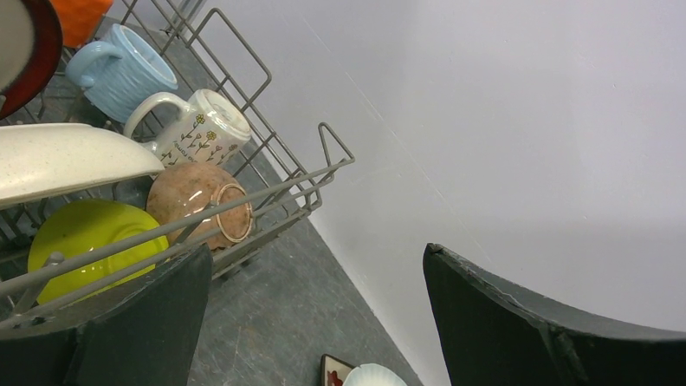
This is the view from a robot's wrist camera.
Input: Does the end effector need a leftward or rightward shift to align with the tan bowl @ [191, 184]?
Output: left
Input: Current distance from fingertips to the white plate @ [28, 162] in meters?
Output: 0.142
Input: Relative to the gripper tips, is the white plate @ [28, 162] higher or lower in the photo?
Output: higher
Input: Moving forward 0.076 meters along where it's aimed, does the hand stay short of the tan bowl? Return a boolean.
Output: true
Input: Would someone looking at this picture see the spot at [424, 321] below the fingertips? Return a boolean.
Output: true
